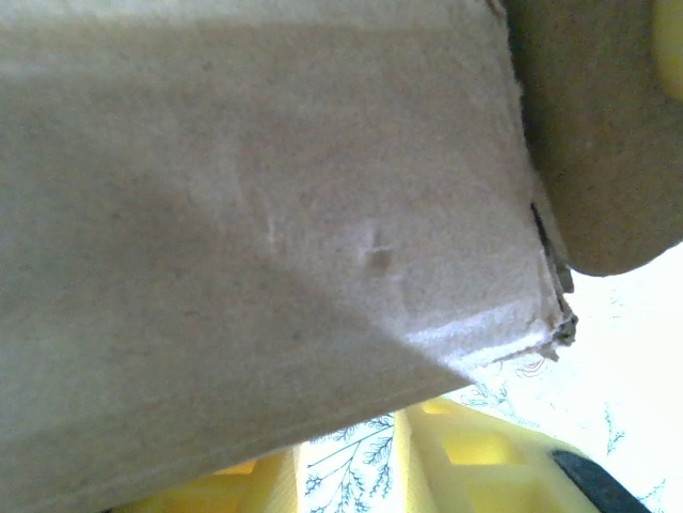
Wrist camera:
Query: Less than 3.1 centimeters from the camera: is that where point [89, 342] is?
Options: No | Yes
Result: No
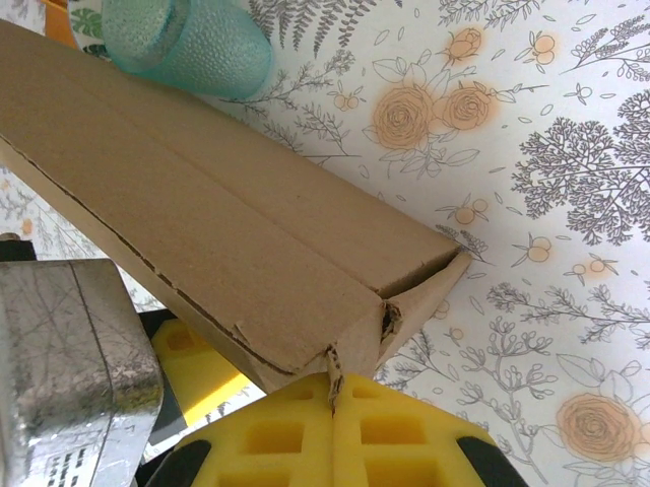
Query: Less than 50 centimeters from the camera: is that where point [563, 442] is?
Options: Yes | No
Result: Yes
